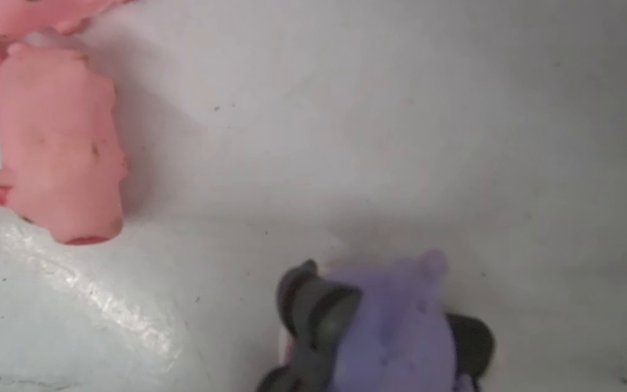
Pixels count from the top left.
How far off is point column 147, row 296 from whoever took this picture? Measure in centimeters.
I'd estimate 10.8 cm.
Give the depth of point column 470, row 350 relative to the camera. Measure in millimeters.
Roughly 103 mm.
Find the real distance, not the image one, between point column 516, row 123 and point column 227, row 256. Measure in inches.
I'd say 3.0 in.
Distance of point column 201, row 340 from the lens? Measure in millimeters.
Close to 110 mm.
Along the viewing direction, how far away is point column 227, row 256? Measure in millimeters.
I'd estimate 110 mm.
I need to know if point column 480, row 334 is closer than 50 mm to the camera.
no
